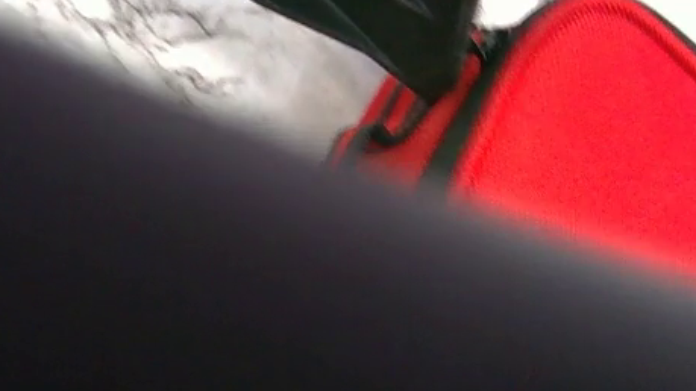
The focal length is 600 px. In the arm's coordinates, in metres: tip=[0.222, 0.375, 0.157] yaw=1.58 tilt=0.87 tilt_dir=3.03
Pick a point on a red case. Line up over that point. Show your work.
Red case: at (599, 129)
Going straight down, the gripper lands at: (252, 245)
Gap right in the image ≈ 0.094 m
Gap up in the image ≈ 0.042 m
Image right, in the arm's axes = (cos(yaw), sin(yaw)) = (cos(1.58), sin(1.58)) = (-0.009, 1.000)
Image up, in the arm's axes = (-sin(yaw), cos(yaw)) = (-1.000, -0.009)
Move = gap right * image right + gap up * image up = 0.094 * (-0.009, 1.000) + 0.042 * (-1.000, -0.009) = (-0.043, 0.094) m
Goal = tip + move = (0.222, 0.375) + (-0.043, 0.094) = (0.179, 0.469) m
Length of the move = sqrt((-0.043)^2 + 0.094^2) = 0.103 m
Already lined up (within 0.02 m)? 0.103 >= 0.02, so no
